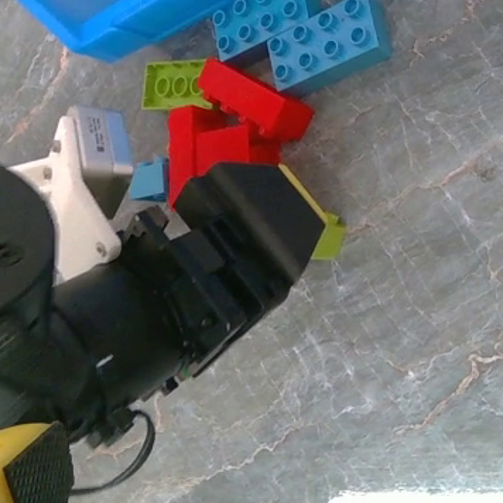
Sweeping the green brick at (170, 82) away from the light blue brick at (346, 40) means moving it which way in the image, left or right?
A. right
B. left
B
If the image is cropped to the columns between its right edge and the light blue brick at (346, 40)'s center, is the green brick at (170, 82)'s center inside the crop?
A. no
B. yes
A
